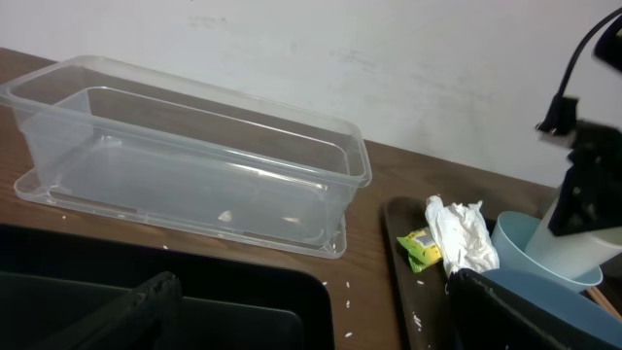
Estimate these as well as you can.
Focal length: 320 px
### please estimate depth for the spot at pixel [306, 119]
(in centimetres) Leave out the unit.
37.8

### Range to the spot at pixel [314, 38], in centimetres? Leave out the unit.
53.5

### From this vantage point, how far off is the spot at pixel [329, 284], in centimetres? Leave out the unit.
30.4

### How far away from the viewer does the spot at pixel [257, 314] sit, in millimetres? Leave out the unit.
255

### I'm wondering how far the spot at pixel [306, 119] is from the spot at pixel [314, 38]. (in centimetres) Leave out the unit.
22.8

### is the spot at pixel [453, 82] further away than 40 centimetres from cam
Yes.

